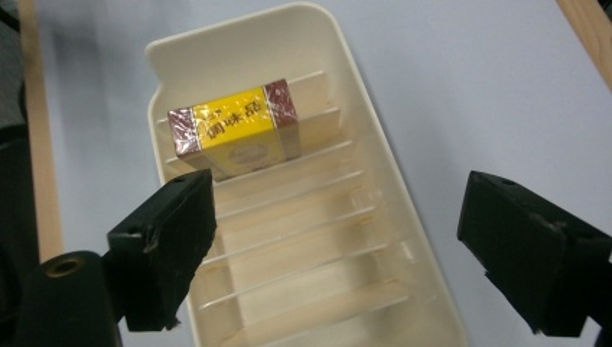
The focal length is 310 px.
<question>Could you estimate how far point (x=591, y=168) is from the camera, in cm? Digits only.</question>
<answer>26.7</answer>
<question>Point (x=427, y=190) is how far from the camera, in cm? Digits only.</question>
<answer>26.6</answer>
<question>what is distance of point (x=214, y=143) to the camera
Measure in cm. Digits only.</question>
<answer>14.4</answer>
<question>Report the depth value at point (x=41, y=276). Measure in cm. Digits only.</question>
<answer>5.6</answer>
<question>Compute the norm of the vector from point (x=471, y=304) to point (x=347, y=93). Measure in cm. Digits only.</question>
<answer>18.8</answer>
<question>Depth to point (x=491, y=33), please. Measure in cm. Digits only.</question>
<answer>30.2</answer>
